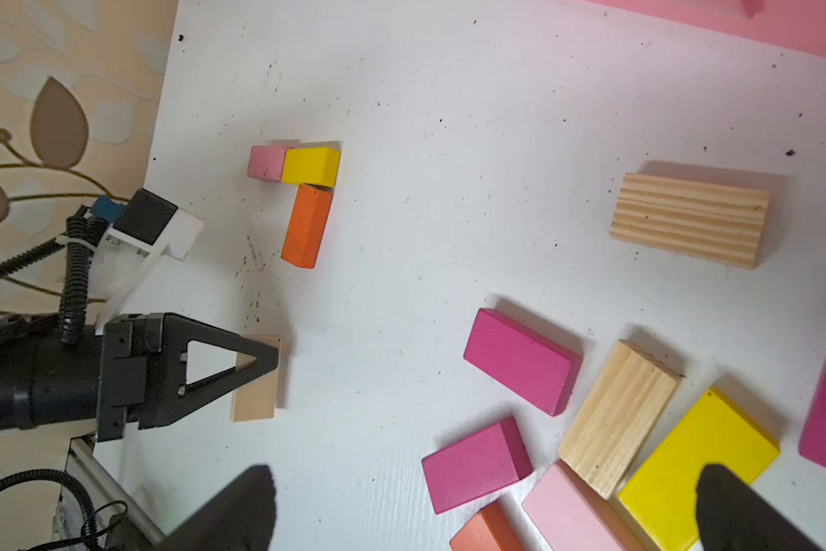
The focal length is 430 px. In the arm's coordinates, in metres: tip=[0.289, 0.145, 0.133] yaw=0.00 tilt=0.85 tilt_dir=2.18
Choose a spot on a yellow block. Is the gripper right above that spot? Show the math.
Yellow block: at (714, 436)
Where the gripper would land: (620, 423)
Offset right in the image ≈ 0.036 m
Offset up in the image ≈ -0.001 m
Image right, in the arm's axes = (cos(yaw), sin(yaw)) = (cos(0.00), sin(0.00)) = (1.000, 0.000)
Image up, in the arm's axes = (-sin(yaw), cos(yaw)) = (0.000, 1.000)
Move = offset right * image right + offset up * image up = 0.036 * (1.000, 0.000) + (-0.001) * (0.000, 1.000) = (0.036, -0.001) m
Target = tip + move = (0.289, 0.145) + (0.036, -0.001) = (0.325, 0.144) m
Length of the move = sqrt(0.036^2 + (-0.001)^2) = 0.036 m
Lined up (within 0.02 m)? 0.036 >= 0.02, so no
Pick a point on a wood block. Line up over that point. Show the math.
Wood block: at (680, 216)
Where the gripper would land: (620, 423)
Offset right in the image ≈ 0.031 m
Offset up in the image ≈ 0.084 m
Image right, in the arm's axes = (cos(yaw), sin(yaw)) = (cos(0.00), sin(0.00)) = (1.000, 0.000)
Image up, in the arm's axes = (-sin(yaw), cos(yaw)) = (0.000, 1.000)
Move = offset right * image right + offset up * image up = 0.031 * (1.000, 0.000) + 0.084 * (0.000, 1.000) = (0.031, 0.084) m
Target = tip + move = (0.289, 0.145) + (0.031, 0.084) = (0.320, 0.229) m
Length of the move = sqrt(0.031^2 + 0.084^2) = 0.090 m
Lined up to begin with (within 0.02 m)? 0.090 >= 0.02, so no
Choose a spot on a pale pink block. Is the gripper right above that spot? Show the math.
Pale pink block: at (599, 550)
Where the gripper would land: (620, 423)
Offset right in the image ≈ -0.012 m
Offset up in the image ≈ -0.050 m
Image right, in the arm's axes = (cos(yaw), sin(yaw)) = (cos(0.00), sin(0.00)) = (1.000, 0.000)
Image up, in the arm's axes = (-sin(yaw), cos(yaw)) = (0.000, 1.000)
Move = offset right * image right + offset up * image up = -0.012 * (1.000, 0.000) + (-0.050) * (0.000, 1.000) = (-0.012, -0.050) m
Target = tip + move = (0.289, 0.145) + (-0.012, -0.050) = (0.277, 0.095) m
Length of the move = sqrt((-0.012)^2 + (-0.050)^2) = 0.051 m
Lined up (within 0.02 m)? 0.051 >= 0.02, so no
